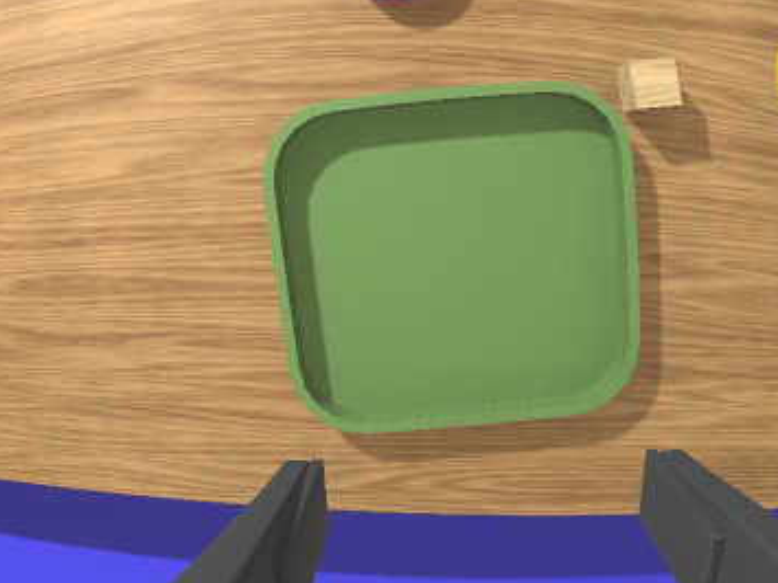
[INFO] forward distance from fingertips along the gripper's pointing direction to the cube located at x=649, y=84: 26.9 centimeters.
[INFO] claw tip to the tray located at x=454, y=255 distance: 30.0 centimeters.
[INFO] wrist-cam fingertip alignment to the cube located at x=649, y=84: Right: 12.2 centimeters, up: 13.0 centimeters.
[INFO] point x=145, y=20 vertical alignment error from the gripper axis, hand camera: Up: 18.6 centimeters.
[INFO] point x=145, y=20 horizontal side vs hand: Left.
